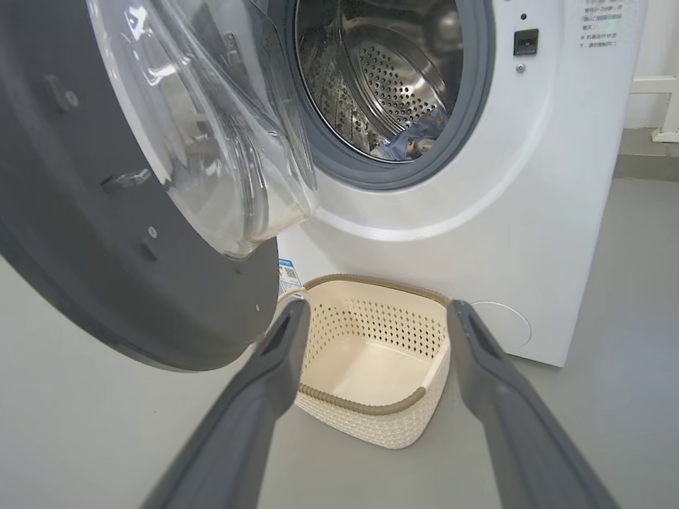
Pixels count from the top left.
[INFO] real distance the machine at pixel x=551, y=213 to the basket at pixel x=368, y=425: 0.308 m
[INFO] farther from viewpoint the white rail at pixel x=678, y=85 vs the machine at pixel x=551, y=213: the white rail
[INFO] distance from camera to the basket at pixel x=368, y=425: 0.388 m
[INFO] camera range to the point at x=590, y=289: 0.588 m
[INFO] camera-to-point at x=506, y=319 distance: 0.468 m
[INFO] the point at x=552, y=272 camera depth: 0.390 m
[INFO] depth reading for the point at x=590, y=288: 0.591 m
